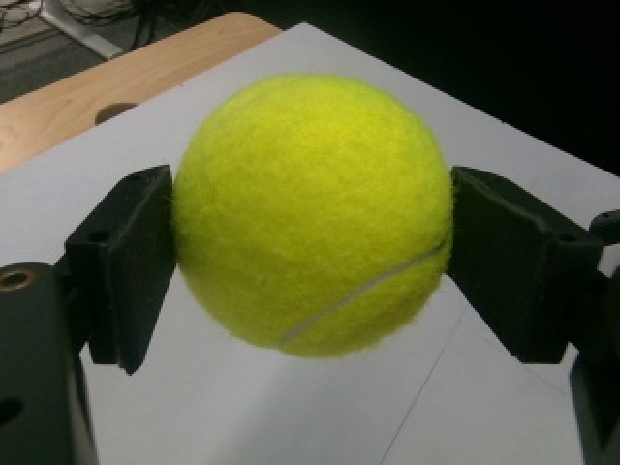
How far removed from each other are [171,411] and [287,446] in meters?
0.060

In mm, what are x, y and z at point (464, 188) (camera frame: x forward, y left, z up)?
(105, -37, 11)

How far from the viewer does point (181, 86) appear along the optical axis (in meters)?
0.374

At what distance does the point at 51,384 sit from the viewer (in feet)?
0.168

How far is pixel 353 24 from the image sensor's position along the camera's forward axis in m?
1.095

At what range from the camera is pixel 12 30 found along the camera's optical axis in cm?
156.3

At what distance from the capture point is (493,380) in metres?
0.251

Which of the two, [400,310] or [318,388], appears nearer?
[400,310]

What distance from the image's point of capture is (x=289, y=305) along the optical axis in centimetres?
9.5

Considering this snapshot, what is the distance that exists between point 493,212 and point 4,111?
407 mm

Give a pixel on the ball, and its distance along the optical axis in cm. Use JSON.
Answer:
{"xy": [312, 212], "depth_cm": 8.8}

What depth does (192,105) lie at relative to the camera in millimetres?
359

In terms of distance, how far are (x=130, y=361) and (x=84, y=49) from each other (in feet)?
6.114

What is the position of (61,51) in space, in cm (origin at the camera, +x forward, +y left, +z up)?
(153.9, 95.4, 69.4)

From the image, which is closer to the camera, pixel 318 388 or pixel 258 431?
pixel 258 431

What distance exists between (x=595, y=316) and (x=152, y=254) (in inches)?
3.43

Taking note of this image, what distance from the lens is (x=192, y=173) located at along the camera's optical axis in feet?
0.321

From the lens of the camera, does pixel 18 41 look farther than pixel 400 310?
Yes
